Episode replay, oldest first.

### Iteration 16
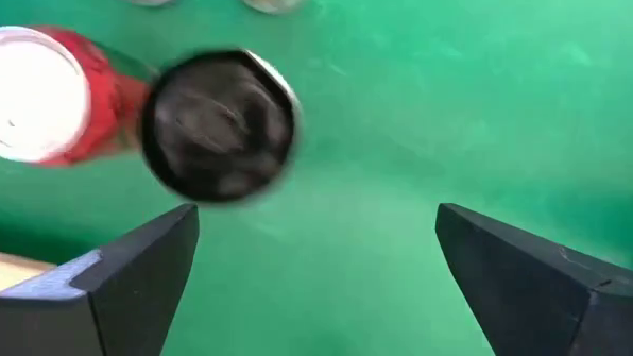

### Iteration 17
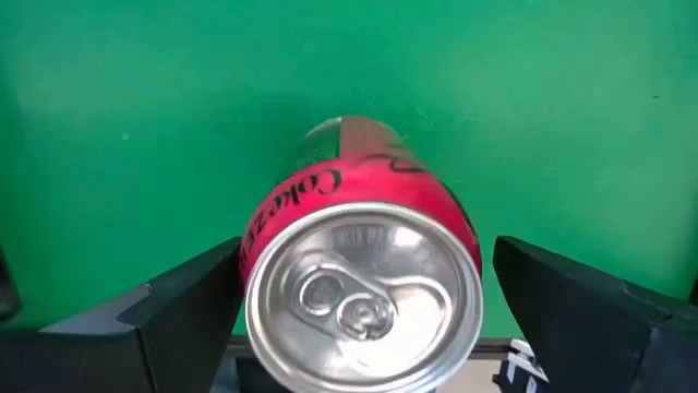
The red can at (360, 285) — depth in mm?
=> 81 millimeters.
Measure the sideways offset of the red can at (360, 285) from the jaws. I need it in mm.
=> Left 8 millimeters.
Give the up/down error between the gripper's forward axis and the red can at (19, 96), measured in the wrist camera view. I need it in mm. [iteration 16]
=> Up 33 millimeters.
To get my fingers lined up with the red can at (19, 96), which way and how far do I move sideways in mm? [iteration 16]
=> Left 127 millimeters.
